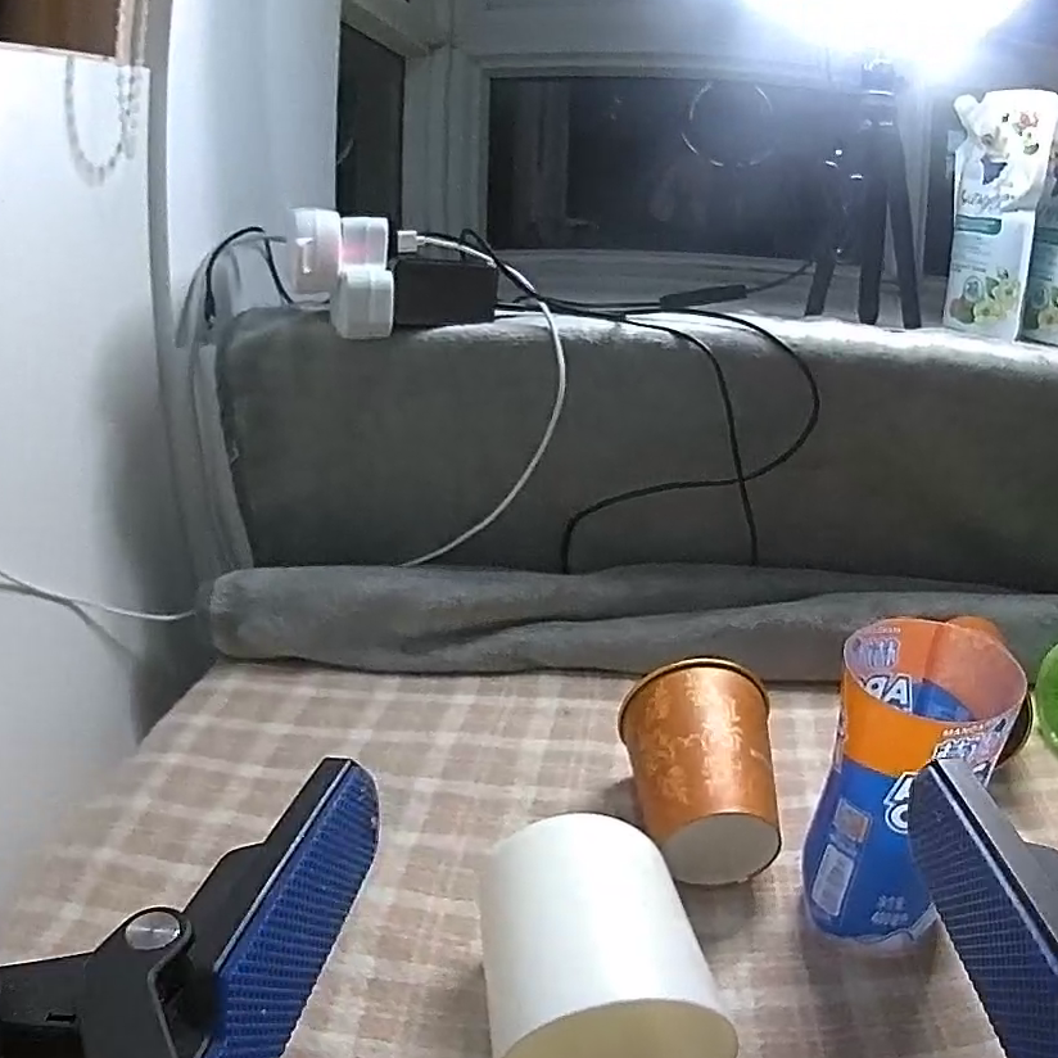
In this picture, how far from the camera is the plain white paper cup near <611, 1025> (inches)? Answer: 7.5 in
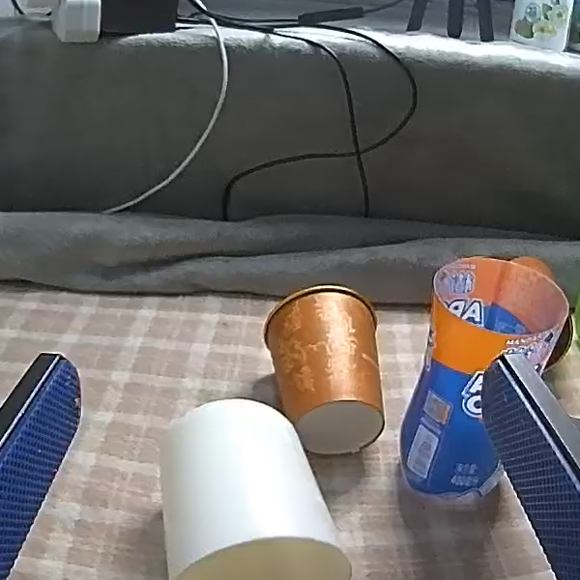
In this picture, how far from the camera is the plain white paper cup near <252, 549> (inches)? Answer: 7.5 in
